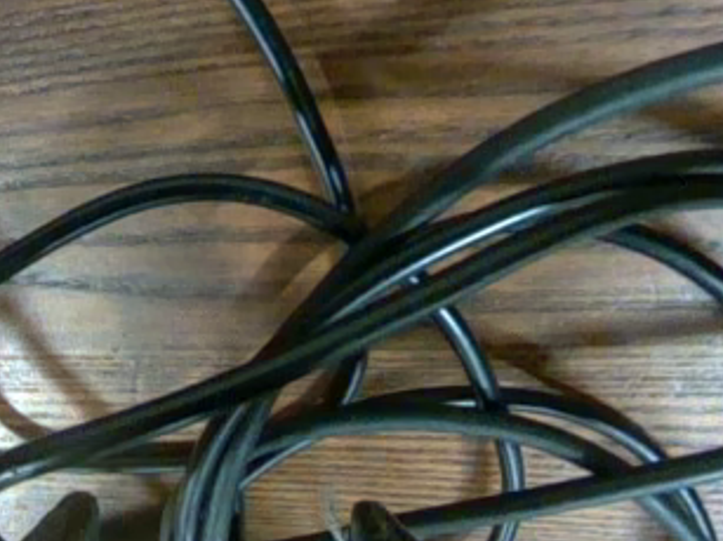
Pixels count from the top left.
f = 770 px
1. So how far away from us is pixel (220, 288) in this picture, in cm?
About 11.9 cm
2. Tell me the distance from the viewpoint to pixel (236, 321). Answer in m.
About 0.122 m
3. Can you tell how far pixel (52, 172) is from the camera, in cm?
About 11.2 cm
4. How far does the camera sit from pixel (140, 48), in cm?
About 10.3 cm
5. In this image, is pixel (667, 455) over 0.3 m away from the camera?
Nope
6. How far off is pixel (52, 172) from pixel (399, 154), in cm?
About 5.3 cm
